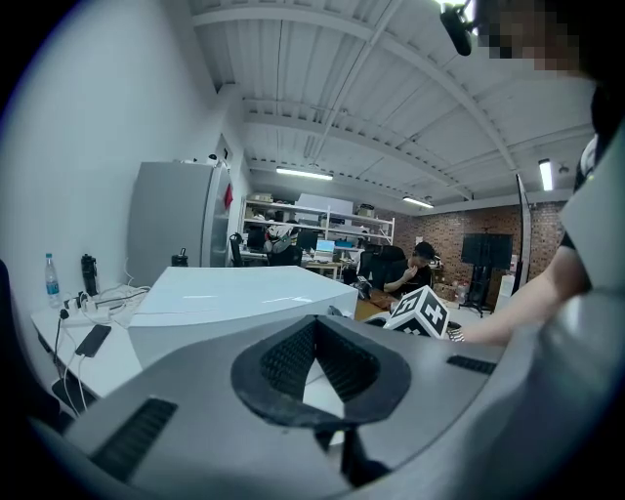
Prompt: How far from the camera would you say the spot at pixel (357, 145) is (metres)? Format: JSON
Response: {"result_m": 2.111}

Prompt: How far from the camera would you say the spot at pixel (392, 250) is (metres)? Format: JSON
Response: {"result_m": 1.650}

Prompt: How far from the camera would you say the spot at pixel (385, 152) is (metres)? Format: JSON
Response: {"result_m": 2.128}

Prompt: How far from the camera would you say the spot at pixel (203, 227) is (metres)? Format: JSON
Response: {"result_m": 0.690}

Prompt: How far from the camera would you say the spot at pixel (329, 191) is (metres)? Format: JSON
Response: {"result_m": 3.889}

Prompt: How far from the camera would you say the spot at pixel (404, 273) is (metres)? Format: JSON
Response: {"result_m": 1.352}

